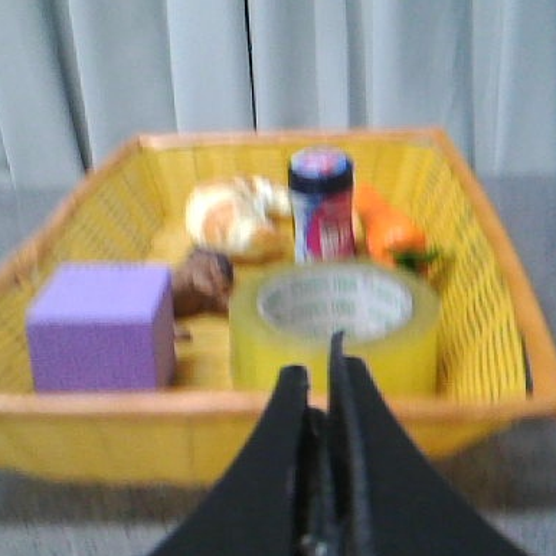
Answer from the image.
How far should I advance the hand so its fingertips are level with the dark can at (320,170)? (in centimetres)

38.8 cm.

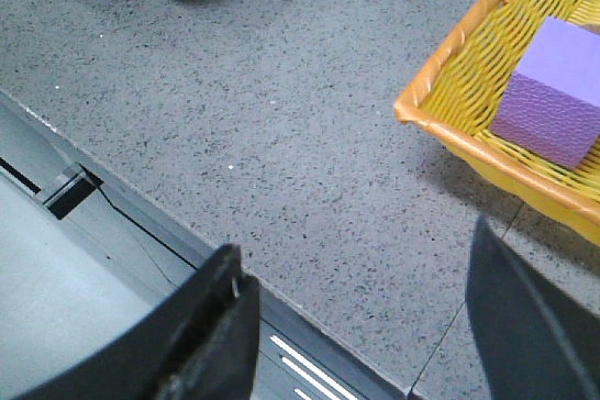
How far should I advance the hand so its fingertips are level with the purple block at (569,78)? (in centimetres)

21.0 cm.

